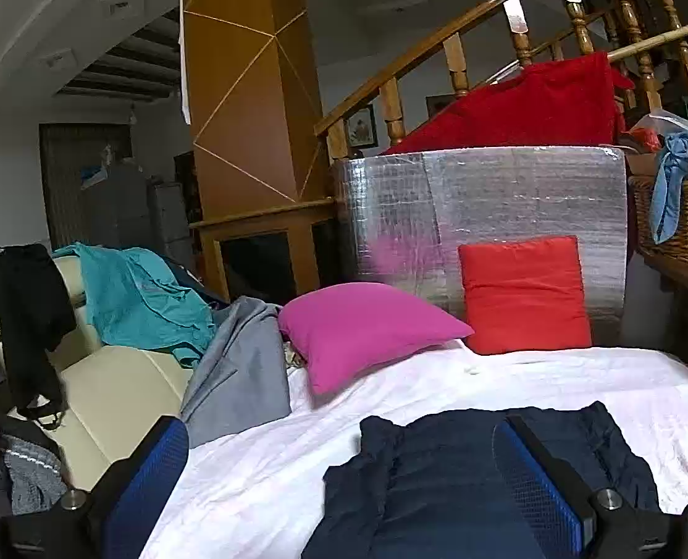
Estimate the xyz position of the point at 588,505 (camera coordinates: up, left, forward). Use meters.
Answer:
(-0.051, -0.058, 0.063)

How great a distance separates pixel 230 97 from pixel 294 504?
46.45 inches

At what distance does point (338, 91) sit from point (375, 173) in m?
3.532

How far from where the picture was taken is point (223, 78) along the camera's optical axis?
1114 millimetres

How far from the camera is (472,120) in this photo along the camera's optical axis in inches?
44.12

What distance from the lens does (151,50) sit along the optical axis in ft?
10.199

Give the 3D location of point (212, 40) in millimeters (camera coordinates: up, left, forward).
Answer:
(853, 451, 1089)

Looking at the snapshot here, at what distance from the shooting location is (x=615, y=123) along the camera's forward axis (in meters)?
0.938

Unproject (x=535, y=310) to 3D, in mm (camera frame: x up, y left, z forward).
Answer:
(-82, -564, 1018)

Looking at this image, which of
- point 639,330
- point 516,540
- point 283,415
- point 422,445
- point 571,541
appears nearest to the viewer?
point 571,541

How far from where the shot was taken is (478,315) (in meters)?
1.078

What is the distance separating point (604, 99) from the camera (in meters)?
0.932

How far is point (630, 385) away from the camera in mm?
657

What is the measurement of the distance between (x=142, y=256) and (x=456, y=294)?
40.52 inches

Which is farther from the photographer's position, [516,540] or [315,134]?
[315,134]

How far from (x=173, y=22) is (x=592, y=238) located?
12.354 feet

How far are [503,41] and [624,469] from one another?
14.484ft

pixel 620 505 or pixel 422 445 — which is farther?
pixel 422 445

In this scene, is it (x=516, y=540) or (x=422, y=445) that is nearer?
(x=516, y=540)

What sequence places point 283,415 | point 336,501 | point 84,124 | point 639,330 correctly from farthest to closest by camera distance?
point 84,124 → point 639,330 → point 283,415 → point 336,501

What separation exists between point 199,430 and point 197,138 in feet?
3.173

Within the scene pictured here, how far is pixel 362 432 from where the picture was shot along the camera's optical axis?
59.0 centimetres

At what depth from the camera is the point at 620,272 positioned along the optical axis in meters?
1.045
